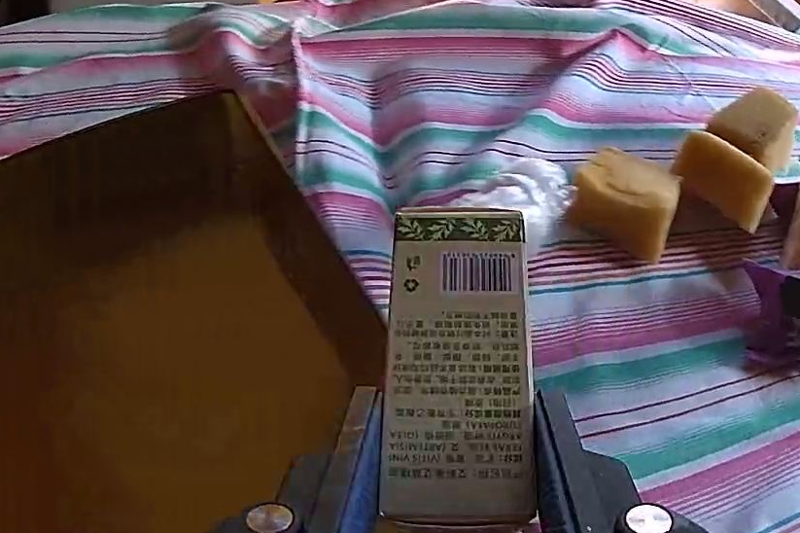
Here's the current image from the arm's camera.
To pick up the green carton at x=458, y=361, how wide is it across, in metres? Use a full sentence. A grasp on the green carton at x=458, y=361 requires a jaw opening of about 0.028 m.
At what distance from the camera does the green carton at x=458, y=361 appear, in metres? Use a full sentence. The green carton at x=458, y=361 is at a depth of 0.114 m.
